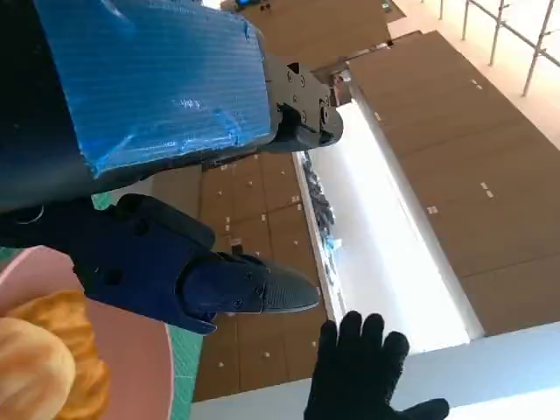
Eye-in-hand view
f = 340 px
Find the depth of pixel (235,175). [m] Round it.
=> 2.82 m
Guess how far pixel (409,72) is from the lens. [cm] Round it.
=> 295 cm
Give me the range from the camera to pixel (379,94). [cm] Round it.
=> 289 cm
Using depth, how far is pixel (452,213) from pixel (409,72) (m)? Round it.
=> 1.56 m
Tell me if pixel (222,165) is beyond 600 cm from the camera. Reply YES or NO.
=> NO
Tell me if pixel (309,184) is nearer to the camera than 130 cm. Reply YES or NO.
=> NO
